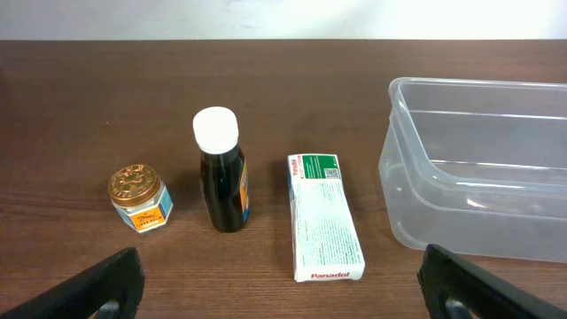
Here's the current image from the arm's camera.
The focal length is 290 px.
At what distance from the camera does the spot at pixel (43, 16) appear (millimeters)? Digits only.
541

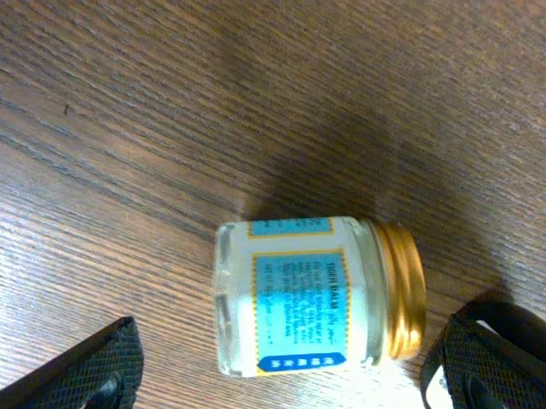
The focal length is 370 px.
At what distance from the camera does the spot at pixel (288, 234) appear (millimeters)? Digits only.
99

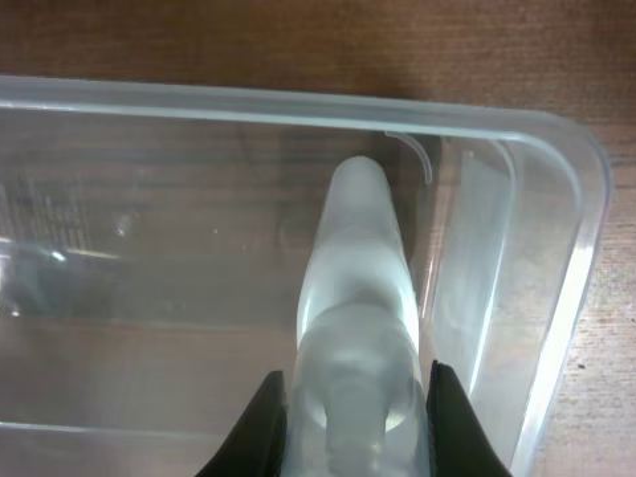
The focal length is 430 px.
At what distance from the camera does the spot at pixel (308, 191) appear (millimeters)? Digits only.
198

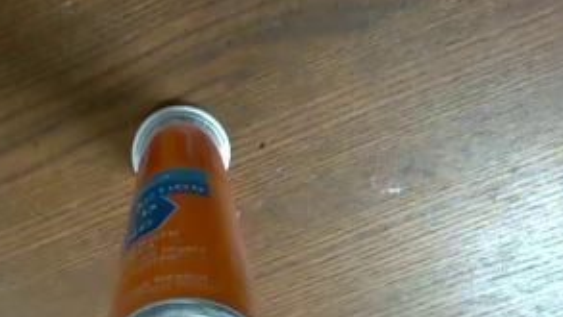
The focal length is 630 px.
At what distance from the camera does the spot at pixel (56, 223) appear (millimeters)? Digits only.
222

